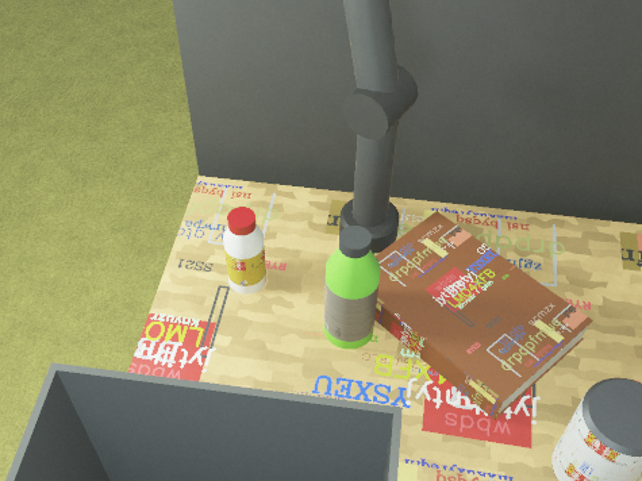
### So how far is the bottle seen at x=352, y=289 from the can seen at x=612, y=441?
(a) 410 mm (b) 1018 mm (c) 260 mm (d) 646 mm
(c)

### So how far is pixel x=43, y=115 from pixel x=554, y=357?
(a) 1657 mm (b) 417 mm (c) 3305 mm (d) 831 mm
(a)

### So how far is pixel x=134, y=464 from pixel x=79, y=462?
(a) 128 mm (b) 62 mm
(b)

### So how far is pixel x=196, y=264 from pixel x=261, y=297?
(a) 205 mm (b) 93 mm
(b)

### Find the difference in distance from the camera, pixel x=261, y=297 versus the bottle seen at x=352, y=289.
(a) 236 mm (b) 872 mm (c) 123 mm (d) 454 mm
(c)

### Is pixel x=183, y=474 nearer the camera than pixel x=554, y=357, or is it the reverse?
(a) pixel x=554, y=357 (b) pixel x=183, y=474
(b)

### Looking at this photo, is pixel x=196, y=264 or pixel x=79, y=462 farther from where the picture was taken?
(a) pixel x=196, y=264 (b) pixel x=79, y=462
(a)

